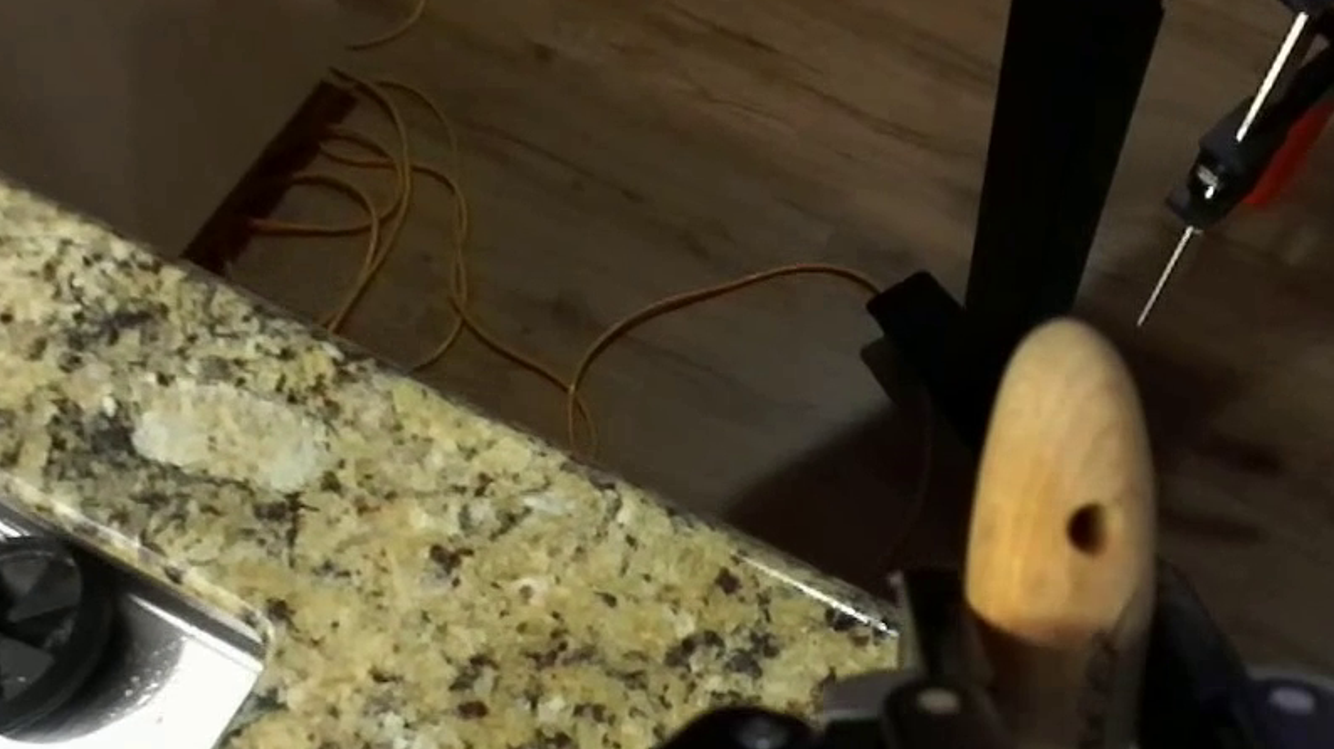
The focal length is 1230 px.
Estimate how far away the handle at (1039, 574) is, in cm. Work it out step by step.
Real size ≈ 2.3 cm
Opposite edges: (967, 565), (1152, 589)
Size in the image = √((1152 - 967)² + (589 - 565)²) = 187 px
Distance = focal length × real size / size in the image = 1230 × 2.3 / 187 = 15.1 cm
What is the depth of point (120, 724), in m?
0.518
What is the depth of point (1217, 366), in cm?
134.5
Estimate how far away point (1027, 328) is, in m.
1.011
